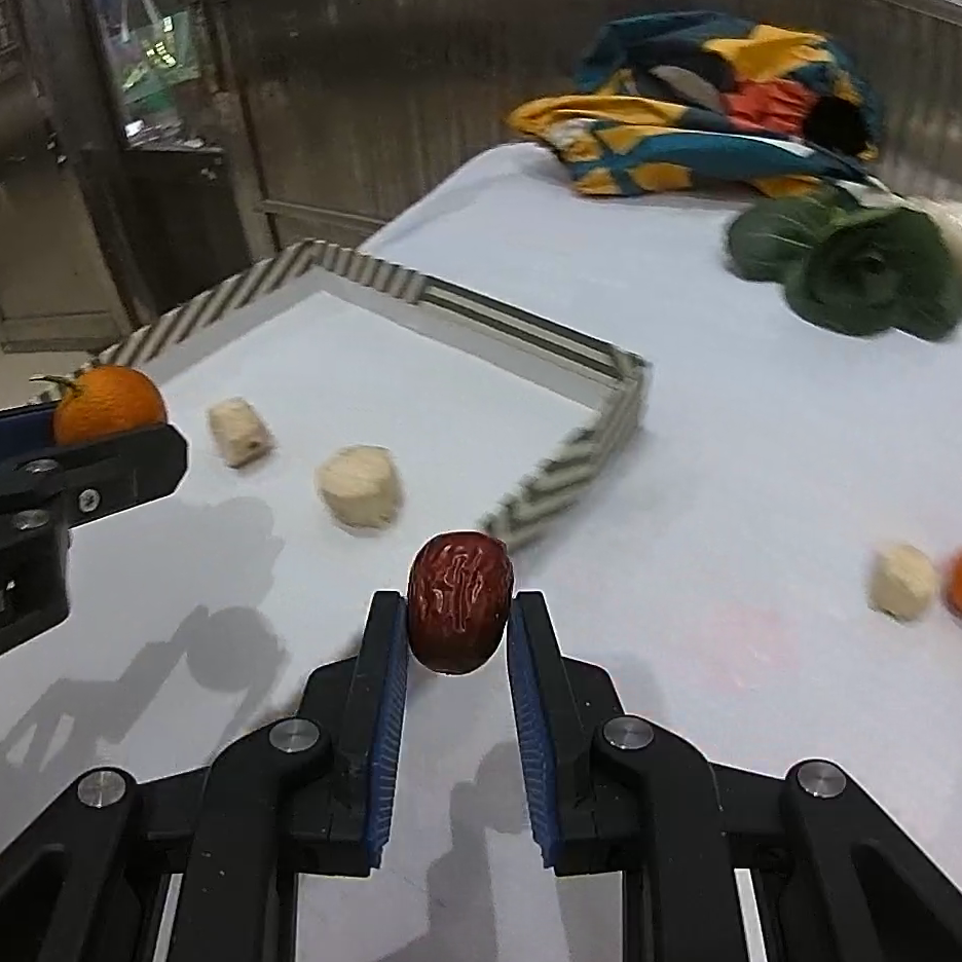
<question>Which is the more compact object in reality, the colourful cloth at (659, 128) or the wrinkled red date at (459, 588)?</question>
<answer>The wrinkled red date.</answer>
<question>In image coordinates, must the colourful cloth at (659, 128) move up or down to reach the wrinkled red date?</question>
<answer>Down.</answer>
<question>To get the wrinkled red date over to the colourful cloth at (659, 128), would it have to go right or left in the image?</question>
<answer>Right.</answer>
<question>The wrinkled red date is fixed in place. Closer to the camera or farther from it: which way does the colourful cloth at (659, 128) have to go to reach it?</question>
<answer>Closer.</answer>
